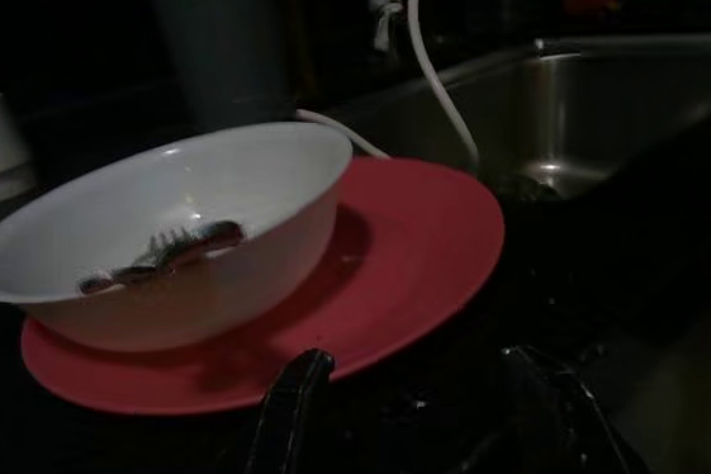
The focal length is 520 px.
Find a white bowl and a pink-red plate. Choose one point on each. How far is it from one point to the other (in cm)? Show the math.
White bowl: pixel (266, 178), depth ~ 26.3 cm
Pink-red plate: pixel (418, 237), depth ~ 24.6 cm
Offset in the image plane ~ 8.3 cm
Depth offset = 26.3 - 24.6 = 1.7 cm
Straight-line distance = sqrt(offset in the image plane**2 + depth offset**2) = sqrt(8.3**2 + 1.7**2) = 8.5 cm
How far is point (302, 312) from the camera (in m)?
0.212
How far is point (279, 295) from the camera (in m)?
0.197
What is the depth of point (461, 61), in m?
0.717
